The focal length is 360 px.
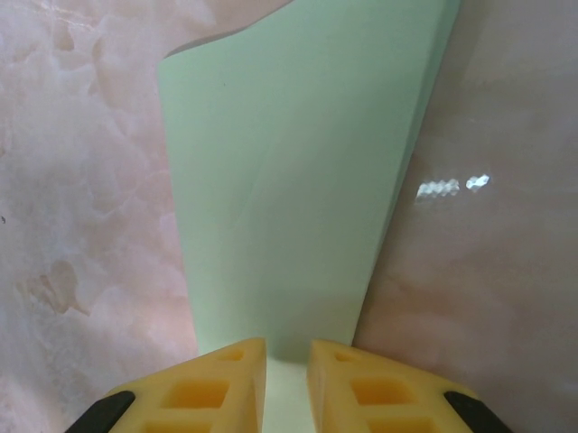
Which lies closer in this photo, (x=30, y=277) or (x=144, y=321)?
(x=144, y=321)

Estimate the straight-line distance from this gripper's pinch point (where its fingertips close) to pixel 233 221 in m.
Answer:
0.039

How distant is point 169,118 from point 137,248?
0.163 feet

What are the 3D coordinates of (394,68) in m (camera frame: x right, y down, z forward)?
(0.020, -0.030, 0.069)

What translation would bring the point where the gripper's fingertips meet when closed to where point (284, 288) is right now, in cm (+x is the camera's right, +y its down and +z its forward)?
(-0.2, -1.7, 0.1)

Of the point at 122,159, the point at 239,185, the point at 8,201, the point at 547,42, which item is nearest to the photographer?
the point at 547,42

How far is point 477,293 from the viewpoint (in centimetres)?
6.8

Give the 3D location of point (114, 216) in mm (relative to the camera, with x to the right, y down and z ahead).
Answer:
(-65, -2, 132)

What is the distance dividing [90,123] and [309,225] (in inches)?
3.80

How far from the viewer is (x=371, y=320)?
3.23 inches

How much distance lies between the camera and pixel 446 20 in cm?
6.3

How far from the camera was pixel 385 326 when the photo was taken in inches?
3.16

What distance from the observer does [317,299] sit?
89 mm

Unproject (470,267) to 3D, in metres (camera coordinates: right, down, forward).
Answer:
(0.035, 0.009, 0.068)

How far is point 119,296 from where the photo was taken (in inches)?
5.53

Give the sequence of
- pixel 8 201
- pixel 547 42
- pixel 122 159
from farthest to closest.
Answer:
pixel 8 201, pixel 122 159, pixel 547 42

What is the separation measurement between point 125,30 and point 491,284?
12.2 centimetres

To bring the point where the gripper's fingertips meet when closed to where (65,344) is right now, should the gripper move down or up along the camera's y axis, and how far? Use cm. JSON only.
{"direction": "down", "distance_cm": 2.8}

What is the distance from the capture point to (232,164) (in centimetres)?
9.5

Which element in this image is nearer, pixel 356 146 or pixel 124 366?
pixel 356 146

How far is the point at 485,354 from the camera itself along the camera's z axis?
0.070 m

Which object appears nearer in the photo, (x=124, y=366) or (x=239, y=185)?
(x=239, y=185)

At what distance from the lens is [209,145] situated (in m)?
0.099

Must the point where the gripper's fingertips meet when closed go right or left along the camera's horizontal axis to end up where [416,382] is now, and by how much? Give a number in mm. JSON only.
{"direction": "right", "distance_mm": 23}

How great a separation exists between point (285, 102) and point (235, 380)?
6.1 cm

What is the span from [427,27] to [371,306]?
2.28 inches

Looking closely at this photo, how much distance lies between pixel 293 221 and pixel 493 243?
43 mm
